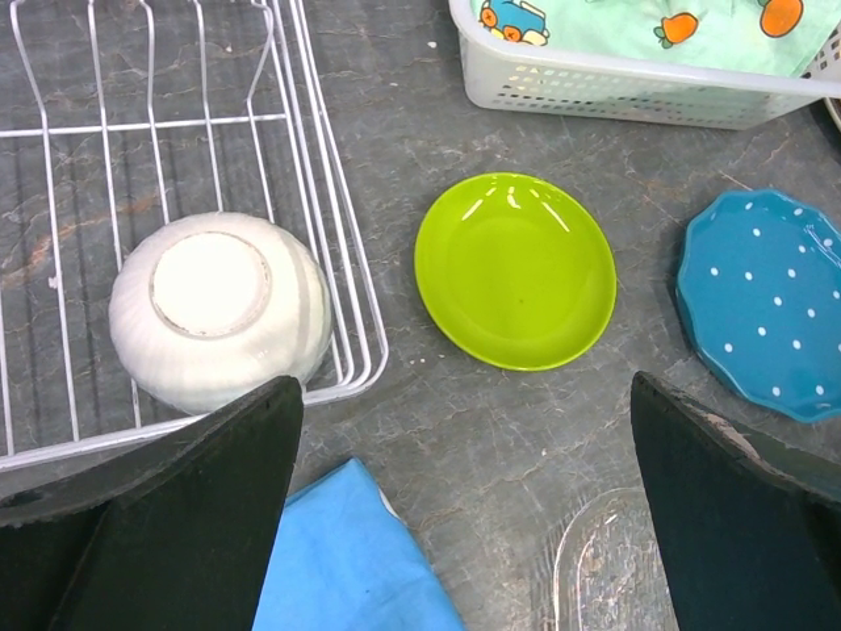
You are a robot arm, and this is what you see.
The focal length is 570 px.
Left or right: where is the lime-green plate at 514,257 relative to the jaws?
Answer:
Easy: right.
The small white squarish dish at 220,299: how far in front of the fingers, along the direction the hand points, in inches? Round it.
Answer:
Something like 4 inches.
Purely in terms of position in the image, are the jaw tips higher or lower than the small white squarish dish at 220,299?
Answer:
In the image, the jaw tips appear lower than the small white squarish dish at 220,299.
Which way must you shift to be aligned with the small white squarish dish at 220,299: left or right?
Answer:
I'd say left.
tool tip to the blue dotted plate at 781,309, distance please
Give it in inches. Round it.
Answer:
approx 16 inches
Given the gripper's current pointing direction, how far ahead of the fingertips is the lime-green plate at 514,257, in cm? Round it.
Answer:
22 centimetres.
